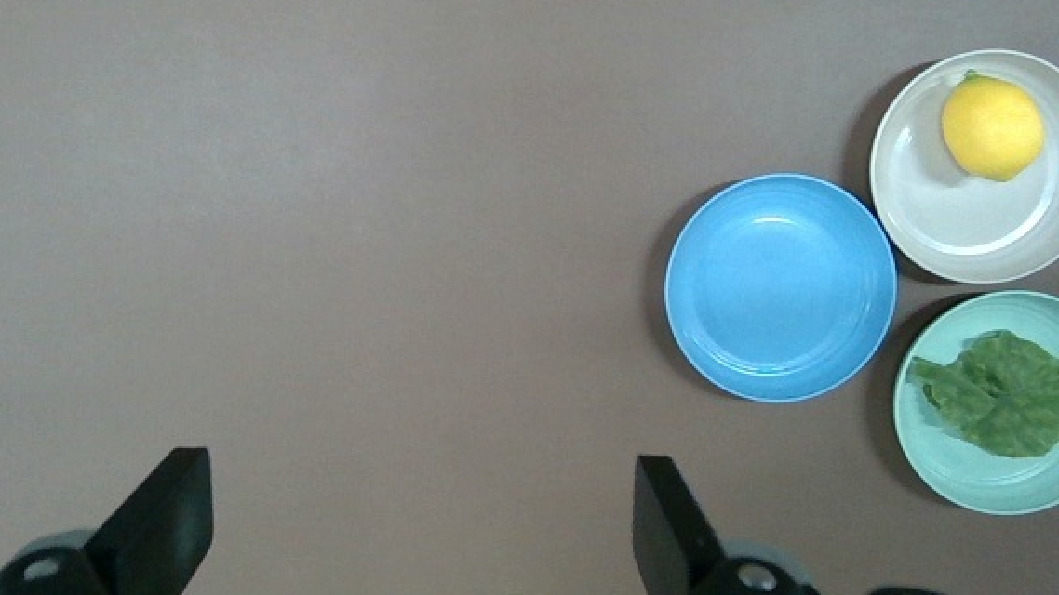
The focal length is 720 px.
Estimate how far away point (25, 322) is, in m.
0.659
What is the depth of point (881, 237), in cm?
61.1
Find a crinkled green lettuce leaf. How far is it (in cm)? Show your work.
Pixel: (994, 395)
Edge pixels: (983, 335), (983, 449)
Apparent span = 449 - 335 = 114 px
Real span ≈ 10.0 cm
Distance from the camera = focal length × real span / apparent span = 720 × 10.0 / 114 = 63.2 cm
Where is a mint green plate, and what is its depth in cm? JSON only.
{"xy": [991, 484], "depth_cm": 63.3}
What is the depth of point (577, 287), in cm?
64.4
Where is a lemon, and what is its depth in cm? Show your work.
Pixel: (994, 134)
Edge pixels: (977, 175), (1008, 82)
Apparent span = √((1008 - 977)² + (175 - 82)²) = 98 px
Real span ≈ 7.6 cm
Distance from the camera = focal length × real span / apparent span = 720 × 7.6 / 98 = 55.8 cm
